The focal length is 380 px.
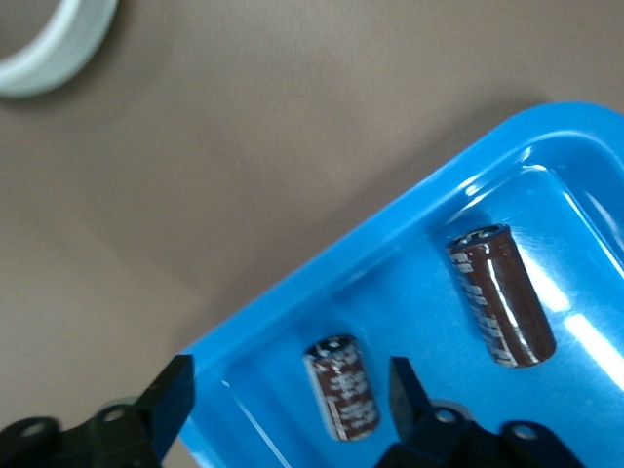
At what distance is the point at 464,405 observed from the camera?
0.21m

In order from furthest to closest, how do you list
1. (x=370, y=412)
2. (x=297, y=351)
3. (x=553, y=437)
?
(x=297, y=351)
(x=370, y=412)
(x=553, y=437)

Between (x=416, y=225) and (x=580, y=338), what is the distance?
0.347ft

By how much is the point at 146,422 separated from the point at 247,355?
108mm

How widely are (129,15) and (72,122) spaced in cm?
7.2

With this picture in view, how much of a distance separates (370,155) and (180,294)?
14.0 centimetres

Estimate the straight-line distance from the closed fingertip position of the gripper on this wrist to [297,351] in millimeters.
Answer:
56

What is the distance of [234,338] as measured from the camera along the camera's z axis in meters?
0.19

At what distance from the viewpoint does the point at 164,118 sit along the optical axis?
0.21m

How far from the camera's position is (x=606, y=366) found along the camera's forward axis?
18.8cm

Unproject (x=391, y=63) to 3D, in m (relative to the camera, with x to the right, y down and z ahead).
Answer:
(0.038, -0.087, 0.188)

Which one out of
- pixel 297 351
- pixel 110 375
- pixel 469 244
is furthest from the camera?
pixel 110 375

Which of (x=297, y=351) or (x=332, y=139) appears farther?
(x=297, y=351)

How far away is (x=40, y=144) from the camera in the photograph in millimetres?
234

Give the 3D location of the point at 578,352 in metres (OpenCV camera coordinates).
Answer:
(0.134, 0.058, 0.190)

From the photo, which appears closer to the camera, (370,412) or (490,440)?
(490,440)

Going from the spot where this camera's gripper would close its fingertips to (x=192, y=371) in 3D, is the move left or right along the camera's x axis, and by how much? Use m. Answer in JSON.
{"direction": "left", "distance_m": 0.040}

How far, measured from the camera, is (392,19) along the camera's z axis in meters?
0.18

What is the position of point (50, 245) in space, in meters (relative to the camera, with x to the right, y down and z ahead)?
(-0.173, 0.005, 0.245)

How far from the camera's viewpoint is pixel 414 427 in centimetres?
10.5

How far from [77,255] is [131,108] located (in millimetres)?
101

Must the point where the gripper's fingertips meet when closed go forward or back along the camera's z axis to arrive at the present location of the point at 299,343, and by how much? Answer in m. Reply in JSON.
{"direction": "forward", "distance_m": 0.054}

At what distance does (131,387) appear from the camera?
0.25 metres

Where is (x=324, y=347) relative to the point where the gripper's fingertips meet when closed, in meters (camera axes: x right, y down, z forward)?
(0.015, -0.004, 0.035)

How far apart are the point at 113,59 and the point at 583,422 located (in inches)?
12.77

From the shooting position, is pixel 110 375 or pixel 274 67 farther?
pixel 110 375

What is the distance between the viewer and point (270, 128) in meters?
0.20
